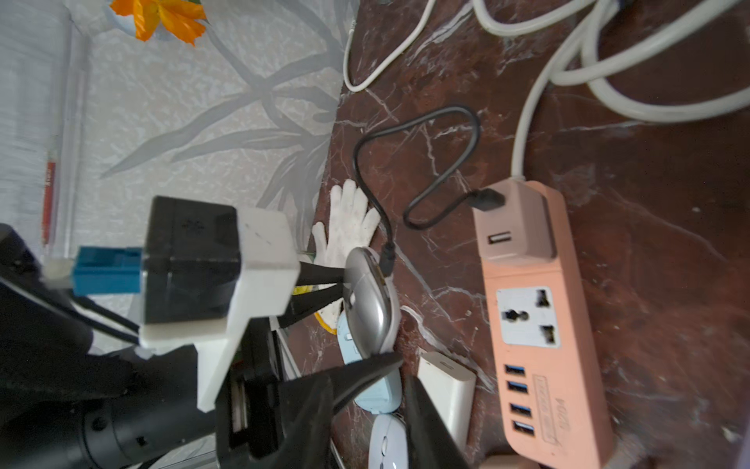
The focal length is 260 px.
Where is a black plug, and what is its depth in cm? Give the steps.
Location: (485, 199)
Edge pixels: (469, 204), (502, 195)
Span in the image = √((502 − 469)² + (204 − 195)²) = 34 px
Actual span ≈ 1.7 cm
Distance = focal length × actual span ÷ span in the image = 260 × 1.7 ÷ 34 = 13.0 cm
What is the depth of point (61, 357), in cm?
11.2
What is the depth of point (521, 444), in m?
0.164
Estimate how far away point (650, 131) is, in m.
0.153
